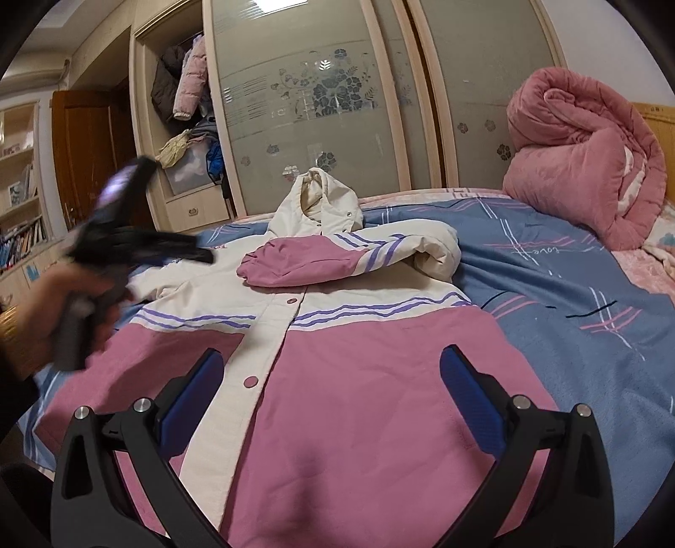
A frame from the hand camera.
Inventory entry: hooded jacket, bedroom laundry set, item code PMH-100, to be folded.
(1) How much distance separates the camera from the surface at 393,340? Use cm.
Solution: 23.2
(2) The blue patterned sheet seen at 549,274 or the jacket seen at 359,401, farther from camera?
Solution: blue patterned sheet
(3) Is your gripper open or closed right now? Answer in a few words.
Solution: It is open.
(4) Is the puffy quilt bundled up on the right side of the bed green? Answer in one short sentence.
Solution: No, the bundled quilt is pink.
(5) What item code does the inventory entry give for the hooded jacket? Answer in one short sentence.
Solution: The item code is PMH-100.
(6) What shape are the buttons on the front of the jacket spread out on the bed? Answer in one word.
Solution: Round
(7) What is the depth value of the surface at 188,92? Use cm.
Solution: 92.4
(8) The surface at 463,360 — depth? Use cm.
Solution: 9.4
